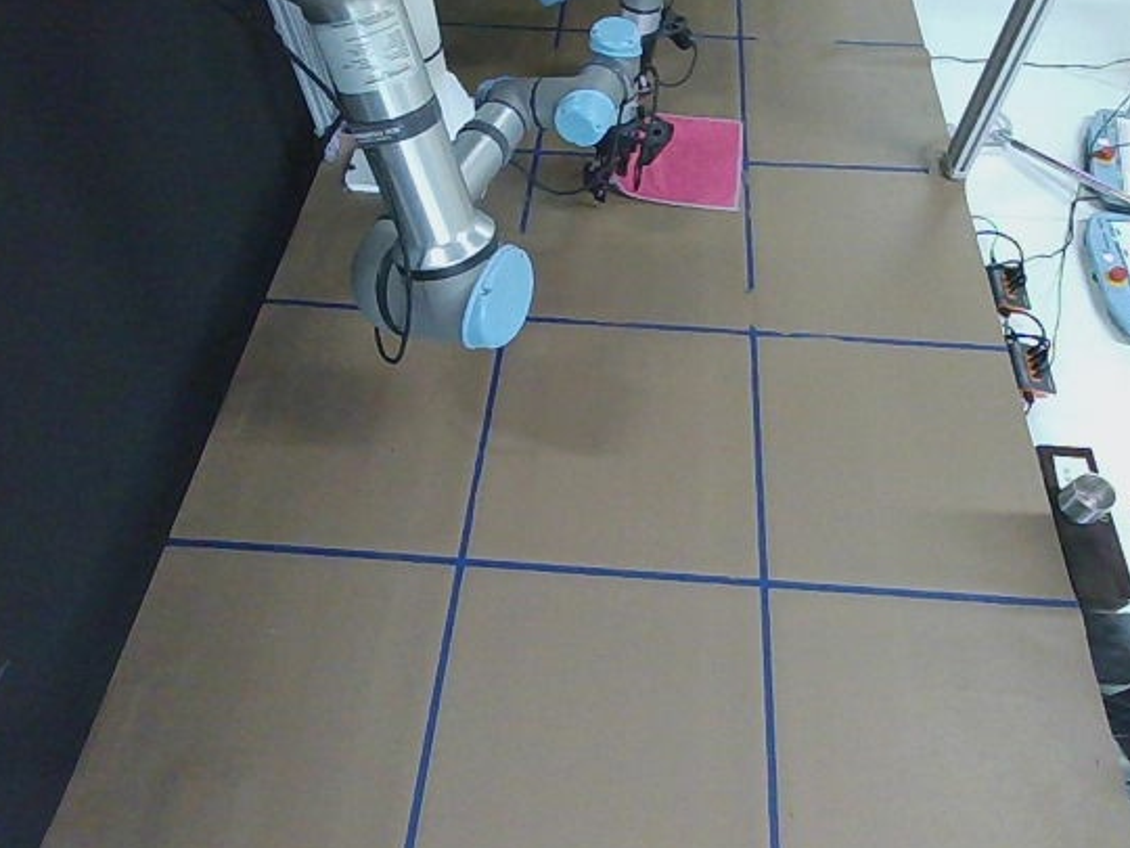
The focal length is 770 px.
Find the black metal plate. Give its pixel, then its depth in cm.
(1095, 555), 106.3 cm
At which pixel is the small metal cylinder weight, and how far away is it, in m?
(1091, 497), 1.087 m
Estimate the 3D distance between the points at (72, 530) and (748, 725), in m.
0.880
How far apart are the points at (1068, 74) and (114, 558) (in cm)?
211.8
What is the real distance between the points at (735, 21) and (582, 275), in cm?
80.8
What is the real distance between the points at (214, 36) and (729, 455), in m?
1.022
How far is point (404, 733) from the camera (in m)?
0.905
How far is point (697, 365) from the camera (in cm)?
119.6
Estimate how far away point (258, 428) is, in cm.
113.0
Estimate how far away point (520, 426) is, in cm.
113.5
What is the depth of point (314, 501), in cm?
106.8
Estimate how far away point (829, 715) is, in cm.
91.5
